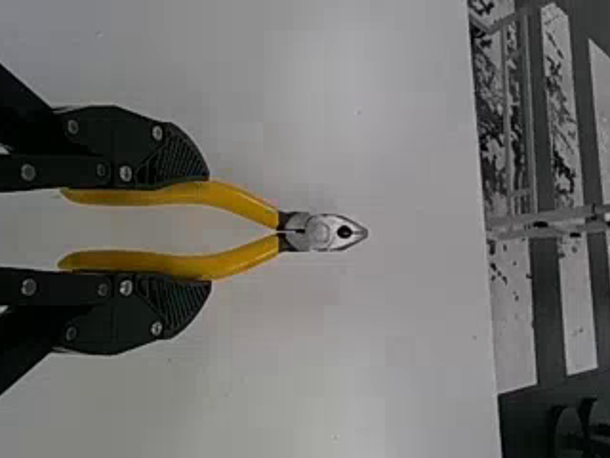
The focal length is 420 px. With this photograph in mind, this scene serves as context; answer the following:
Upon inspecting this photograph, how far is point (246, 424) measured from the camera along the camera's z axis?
26.6 cm

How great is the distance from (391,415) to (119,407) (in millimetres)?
208

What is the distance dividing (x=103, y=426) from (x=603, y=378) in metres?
2.915

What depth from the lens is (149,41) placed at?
0.258 meters

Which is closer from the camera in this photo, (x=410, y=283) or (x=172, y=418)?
(x=172, y=418)

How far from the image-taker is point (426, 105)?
405mm

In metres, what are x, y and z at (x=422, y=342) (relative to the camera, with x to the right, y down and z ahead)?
(0.106, 0.102, 0.364)

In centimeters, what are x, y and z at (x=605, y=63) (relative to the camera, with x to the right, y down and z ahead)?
(228.2, -125.7, 294.1)

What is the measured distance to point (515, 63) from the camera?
210.0cm

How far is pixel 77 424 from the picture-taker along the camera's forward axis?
0.217 meters

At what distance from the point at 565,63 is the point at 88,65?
3038 mm

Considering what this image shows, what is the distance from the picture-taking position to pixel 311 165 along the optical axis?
1.045 feet

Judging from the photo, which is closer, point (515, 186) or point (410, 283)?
point (410, 283)

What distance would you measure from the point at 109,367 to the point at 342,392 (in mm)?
163

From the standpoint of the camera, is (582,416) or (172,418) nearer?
(172,418)

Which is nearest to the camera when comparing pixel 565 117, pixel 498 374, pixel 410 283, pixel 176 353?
pixel 176 353

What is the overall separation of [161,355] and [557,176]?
100.16 inches

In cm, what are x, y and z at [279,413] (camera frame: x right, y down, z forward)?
(-1.7, 12.3, 27.9)

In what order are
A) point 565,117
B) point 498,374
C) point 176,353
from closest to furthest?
point 176,353, point 498,374, point 565,117

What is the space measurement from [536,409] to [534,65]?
6.030 ft

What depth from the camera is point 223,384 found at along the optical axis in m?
0.261

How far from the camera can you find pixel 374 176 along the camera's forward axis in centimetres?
35.4

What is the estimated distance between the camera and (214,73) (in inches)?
11.03
